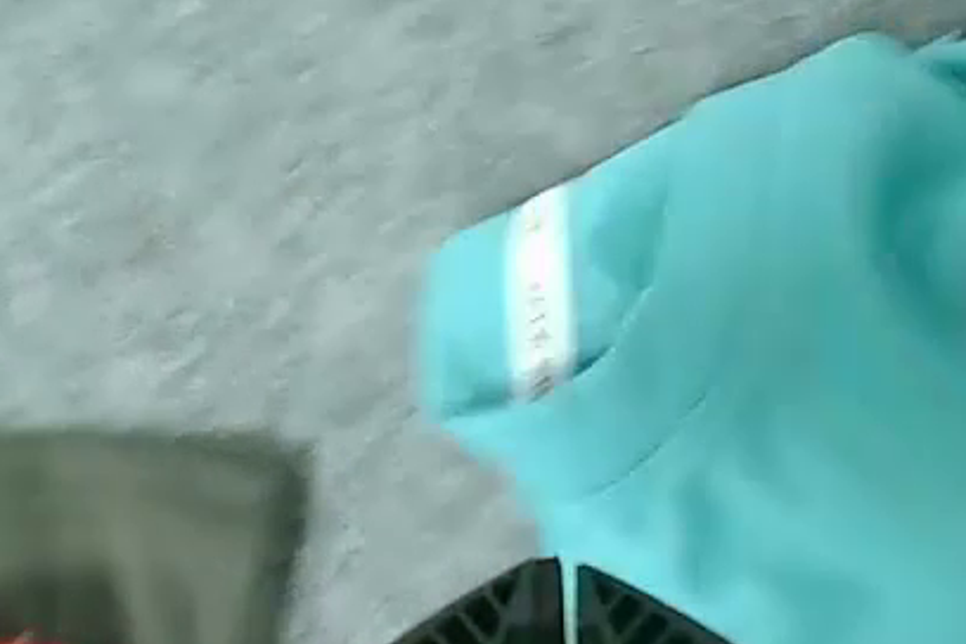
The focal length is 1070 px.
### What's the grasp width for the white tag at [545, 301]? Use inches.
0.5

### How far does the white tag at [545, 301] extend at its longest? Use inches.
1.5

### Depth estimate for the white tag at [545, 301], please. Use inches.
8.0

